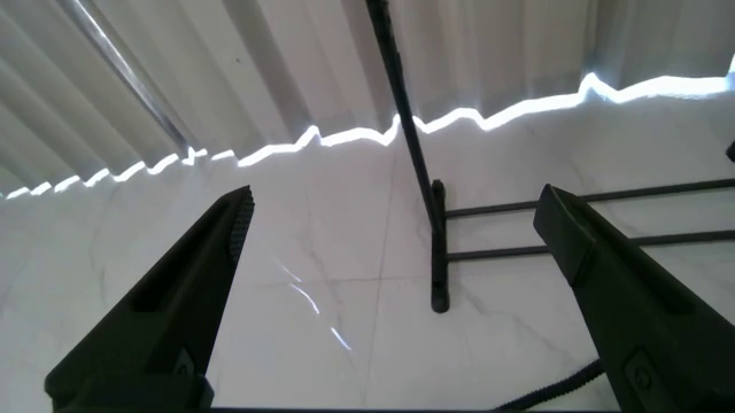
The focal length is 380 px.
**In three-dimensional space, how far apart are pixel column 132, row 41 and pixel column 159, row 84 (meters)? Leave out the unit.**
0.15

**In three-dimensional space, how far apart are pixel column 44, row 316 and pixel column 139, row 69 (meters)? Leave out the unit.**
0.88

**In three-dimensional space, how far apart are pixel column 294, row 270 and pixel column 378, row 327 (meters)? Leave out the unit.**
0.31

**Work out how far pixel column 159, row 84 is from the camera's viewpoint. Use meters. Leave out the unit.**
1.33

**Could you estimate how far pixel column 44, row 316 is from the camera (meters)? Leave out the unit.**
1.21

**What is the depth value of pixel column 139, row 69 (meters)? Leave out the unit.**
1.31

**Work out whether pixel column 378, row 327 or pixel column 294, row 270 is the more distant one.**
pixel column 294, row 270

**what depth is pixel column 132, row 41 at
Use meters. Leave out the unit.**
1.21

